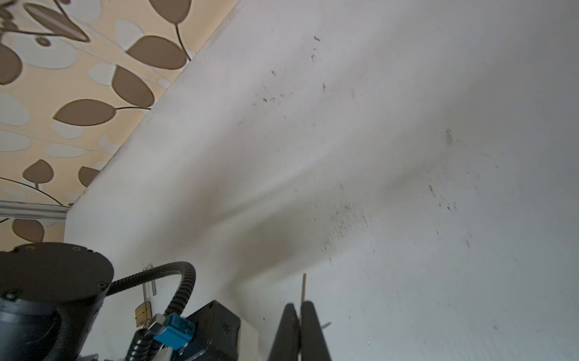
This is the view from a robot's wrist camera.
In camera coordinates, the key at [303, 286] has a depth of 23.9cm.
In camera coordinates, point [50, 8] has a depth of 39.1cm.
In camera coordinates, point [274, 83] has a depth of 32.6cm.
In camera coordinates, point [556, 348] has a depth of 13.2cm.
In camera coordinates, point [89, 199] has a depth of 66.9cm.
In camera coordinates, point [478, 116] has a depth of 17.9cm.
